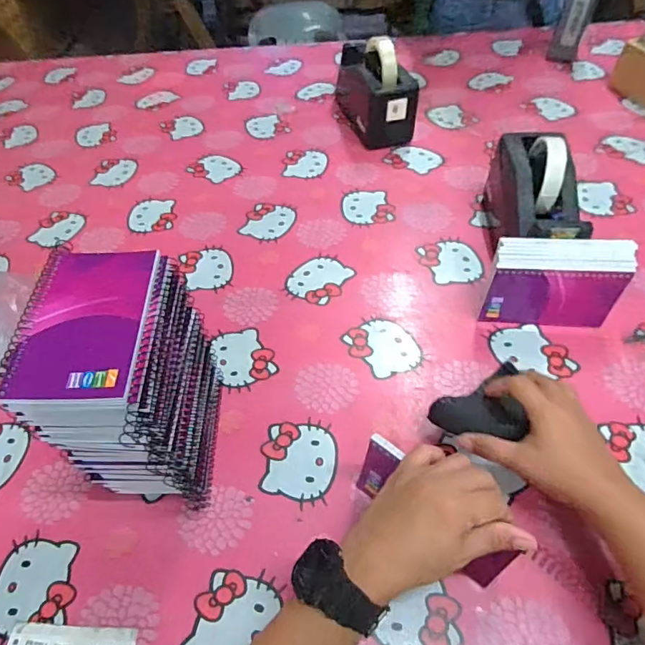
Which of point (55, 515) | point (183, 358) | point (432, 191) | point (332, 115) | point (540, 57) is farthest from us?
point (540, 57)

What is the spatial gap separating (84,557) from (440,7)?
126.9 cm

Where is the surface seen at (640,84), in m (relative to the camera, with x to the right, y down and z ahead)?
(0.523, -0.392, 0.890)

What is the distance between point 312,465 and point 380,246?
326 mm

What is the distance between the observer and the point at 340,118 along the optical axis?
88.4cm

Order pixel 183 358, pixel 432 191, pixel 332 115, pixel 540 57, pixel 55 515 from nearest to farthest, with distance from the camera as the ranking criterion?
pixel 183 358 → pixel 55 515 → pixel 432 191 → pixel 332 115 → pixel 540 57

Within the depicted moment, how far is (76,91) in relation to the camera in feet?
3.266

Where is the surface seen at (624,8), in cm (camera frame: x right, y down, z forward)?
(109.6, -114.6, 198.5)

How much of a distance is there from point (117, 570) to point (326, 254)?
44.6 centimetres

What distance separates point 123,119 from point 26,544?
79.5cm

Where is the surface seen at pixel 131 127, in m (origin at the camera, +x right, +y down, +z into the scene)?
(-0.360, -0.361, 0.892)

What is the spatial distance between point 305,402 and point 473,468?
0.199 m

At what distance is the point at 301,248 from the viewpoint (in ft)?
2.164

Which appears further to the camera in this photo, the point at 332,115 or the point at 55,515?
the point at 332,115

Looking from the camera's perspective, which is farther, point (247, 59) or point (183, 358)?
point (247, 59)

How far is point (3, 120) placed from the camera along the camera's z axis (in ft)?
3.013

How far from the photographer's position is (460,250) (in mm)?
656

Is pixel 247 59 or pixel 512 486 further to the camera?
pixel 247 59

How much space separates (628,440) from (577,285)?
15.8 cm

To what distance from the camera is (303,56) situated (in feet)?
3.524

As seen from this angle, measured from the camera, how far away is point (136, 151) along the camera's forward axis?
0.832 metres

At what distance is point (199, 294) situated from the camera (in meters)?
0.595

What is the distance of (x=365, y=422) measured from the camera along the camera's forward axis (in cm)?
48.5
